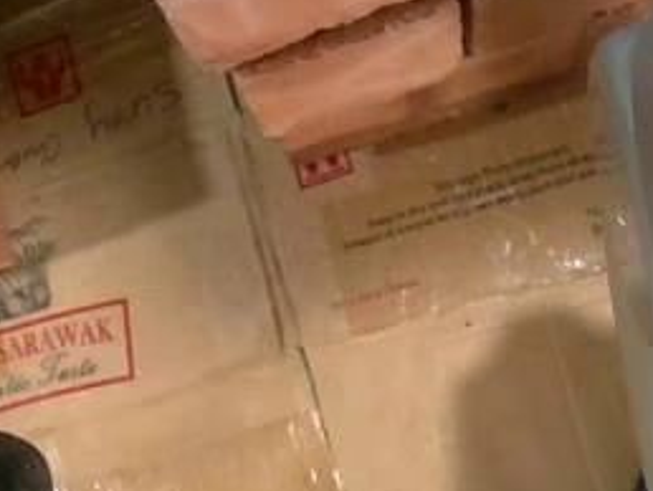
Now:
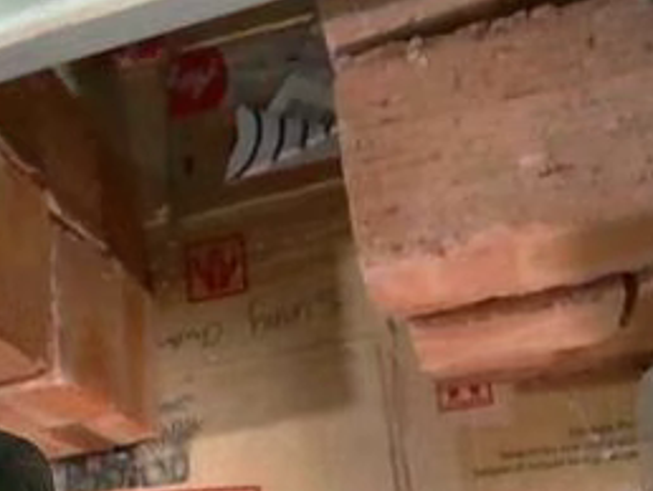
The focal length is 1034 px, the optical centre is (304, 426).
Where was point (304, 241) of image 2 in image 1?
[133, 31]
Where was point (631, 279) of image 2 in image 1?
out of view
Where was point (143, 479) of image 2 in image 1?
[4, 312]
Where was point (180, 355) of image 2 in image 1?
[21, 176]
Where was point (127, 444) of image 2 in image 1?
out of view
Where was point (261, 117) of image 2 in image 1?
out of view
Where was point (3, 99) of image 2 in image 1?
out of view
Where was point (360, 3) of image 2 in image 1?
out of view
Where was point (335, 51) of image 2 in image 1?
out of view
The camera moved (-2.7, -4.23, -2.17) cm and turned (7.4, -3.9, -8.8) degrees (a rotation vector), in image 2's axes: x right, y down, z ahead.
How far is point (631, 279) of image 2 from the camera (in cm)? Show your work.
In image 1: out of view, so can't triangulate
Estimated depth ≈ 43.0 cm
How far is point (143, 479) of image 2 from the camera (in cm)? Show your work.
In image 1: (4, 312)
Lens distortion: small
Without the rotation = (4, 312) rotated by (-7.4, 3.9, 8.8) degrees = (91, 408)
Disparity in y = 408 - 479 = -71 px
Pixels from centre = 408 - 426 = -18 px
Depth = (focal length * move down - pixels from centre * move ahead) / disparity = (1034 * (-4.23) - (-18) * (-2.17)) / (-71) = (-4373.82 - 39.06) / (-71) = -4412.88 / (-71) = 62.2 cm
